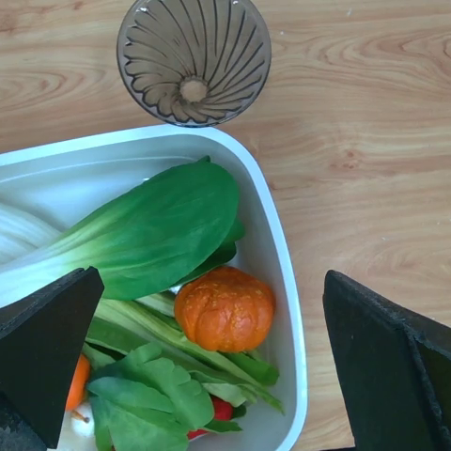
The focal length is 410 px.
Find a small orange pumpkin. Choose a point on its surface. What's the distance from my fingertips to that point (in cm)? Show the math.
Where the fingertips would meet: at (206, 277), depth ≈ 14.9 cm
Small orange pumpkin: at (226, 300), depth ≈ 30.2 cm
Forward = object depth − fingertip depth = 30.2 − 14.9 = 15.3 cm
Right of the fingertips ≈ 1.4 cm
Down from the fingertips ≈ 3.5 cm
Straight-line distance = √(forward² + right² + down²) = √(15.3² + 1.4² + 3.5²) = 15.8 cm
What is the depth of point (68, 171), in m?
0.34
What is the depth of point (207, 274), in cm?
32.5
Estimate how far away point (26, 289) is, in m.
0.29
